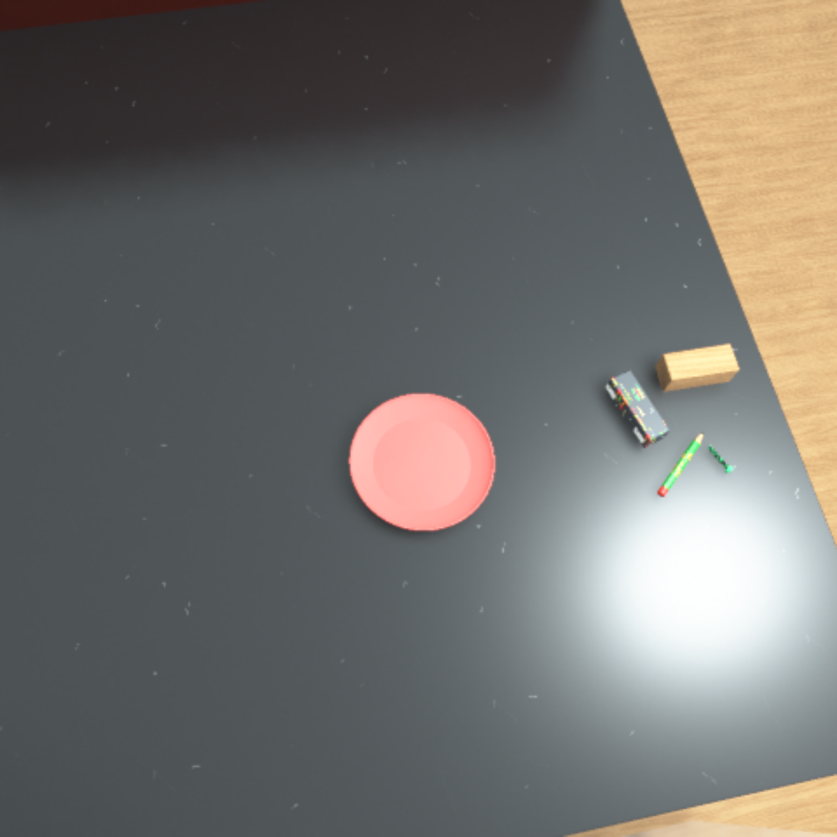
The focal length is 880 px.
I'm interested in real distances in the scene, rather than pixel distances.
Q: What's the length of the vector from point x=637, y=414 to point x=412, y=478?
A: ~28 centimetres
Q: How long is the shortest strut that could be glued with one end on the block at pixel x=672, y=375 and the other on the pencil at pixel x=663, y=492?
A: ~6 centimetres
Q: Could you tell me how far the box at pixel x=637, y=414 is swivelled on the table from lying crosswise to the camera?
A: ~63°
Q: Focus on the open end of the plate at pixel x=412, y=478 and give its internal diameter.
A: ~17 centimetres
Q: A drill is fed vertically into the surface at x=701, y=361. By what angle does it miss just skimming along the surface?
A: ~90°
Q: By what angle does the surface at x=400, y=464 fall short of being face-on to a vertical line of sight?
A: ~0°
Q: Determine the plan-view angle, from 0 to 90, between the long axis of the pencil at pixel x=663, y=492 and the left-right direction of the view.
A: ~53°
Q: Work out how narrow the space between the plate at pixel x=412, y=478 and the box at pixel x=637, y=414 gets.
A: ~17 centimetres
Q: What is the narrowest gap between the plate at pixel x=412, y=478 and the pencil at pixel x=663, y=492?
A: ~19 centimetres
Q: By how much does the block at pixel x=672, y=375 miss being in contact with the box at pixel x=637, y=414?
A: ~3 centimetres
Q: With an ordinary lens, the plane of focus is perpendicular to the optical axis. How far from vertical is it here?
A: ~67°
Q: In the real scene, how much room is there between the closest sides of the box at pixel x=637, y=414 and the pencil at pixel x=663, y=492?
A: ~3 centimetres
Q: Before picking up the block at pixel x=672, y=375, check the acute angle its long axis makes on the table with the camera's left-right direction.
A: ~11°
